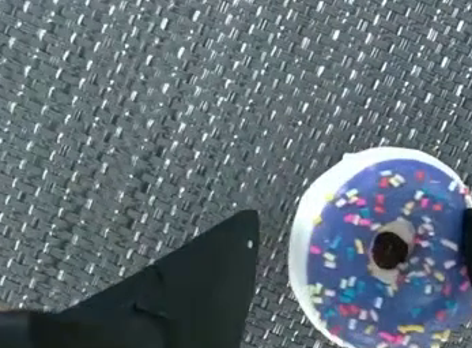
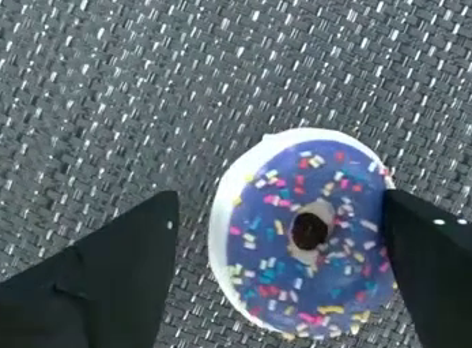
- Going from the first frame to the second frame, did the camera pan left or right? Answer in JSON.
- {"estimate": "right"}
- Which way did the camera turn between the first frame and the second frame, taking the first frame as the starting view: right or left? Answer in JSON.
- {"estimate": "right"}
